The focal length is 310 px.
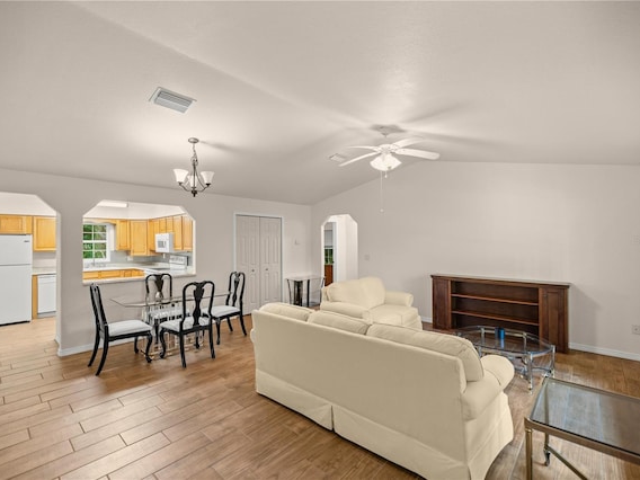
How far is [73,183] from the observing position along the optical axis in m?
4.11

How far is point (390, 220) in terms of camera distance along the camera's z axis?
617 cm

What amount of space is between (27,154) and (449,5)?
13.9 ft

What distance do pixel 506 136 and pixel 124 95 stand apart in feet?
12.7

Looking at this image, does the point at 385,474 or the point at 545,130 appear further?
the point at 545,130

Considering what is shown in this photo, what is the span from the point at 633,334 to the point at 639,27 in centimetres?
408

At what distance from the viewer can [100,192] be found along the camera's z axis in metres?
4.34

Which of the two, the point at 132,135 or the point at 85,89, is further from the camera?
the point at 132,135

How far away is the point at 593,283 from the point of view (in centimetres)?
429

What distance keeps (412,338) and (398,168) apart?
448 centimetres

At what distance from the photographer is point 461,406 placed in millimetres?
1746

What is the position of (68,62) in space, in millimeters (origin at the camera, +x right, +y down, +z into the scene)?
(-1748, -1231, 2146)

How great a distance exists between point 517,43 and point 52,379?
16.5 feet

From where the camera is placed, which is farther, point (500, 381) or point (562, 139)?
point (562, 139)

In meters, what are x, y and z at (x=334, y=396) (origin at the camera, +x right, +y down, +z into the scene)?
(0.11, 1.18, 2.37)

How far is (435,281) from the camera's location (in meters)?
5.33

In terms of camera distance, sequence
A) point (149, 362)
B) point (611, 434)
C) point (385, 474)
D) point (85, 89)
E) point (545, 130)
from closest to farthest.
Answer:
point (611, 434) → point (385, 474) → point (85, 89) → point (545, 130) → point (149, 362)

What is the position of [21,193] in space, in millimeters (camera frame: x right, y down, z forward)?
(-3600, -565, 3726)

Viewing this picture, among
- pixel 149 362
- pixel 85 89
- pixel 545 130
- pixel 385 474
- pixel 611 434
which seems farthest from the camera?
pixel 149 362

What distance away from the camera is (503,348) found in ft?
11.3

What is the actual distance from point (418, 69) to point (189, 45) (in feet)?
5.19

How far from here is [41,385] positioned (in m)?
3.17

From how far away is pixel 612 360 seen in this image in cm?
401
